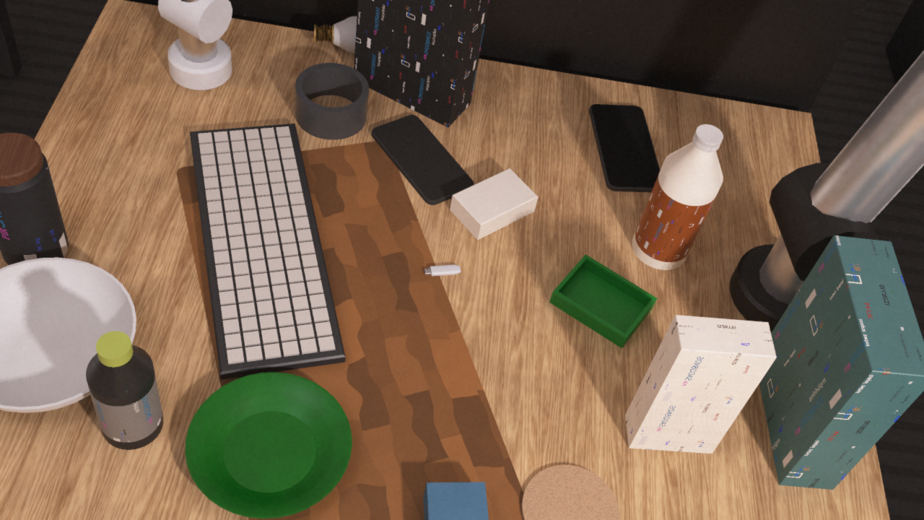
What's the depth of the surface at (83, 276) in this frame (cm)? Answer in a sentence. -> The depth of the surface at (83, 276) is 106.1 centimeters.
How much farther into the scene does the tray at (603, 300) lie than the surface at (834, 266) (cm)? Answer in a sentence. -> The tray at (603, 300) is farther from the camera than the surface at (834, 266) by 19.7 centimeters.
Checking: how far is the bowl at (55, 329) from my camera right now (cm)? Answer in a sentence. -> The z-distance from the camera to the bowl at (55, 329) is 104.8 centimeters.
